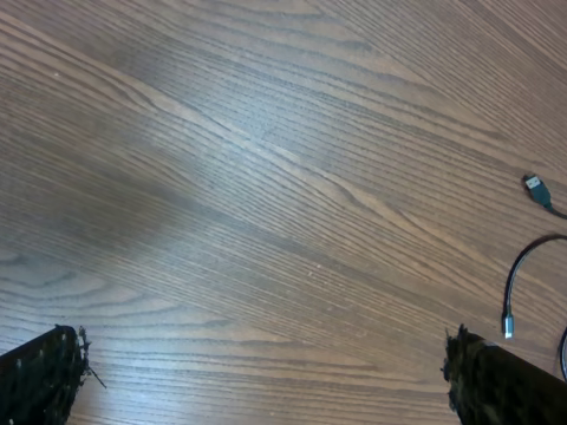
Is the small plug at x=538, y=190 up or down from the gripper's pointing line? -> down
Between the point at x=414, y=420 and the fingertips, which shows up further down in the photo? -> the point at x=414, y=420
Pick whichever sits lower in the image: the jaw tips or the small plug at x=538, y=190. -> the jaw tips
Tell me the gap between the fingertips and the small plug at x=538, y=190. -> roughly 45.0 cm
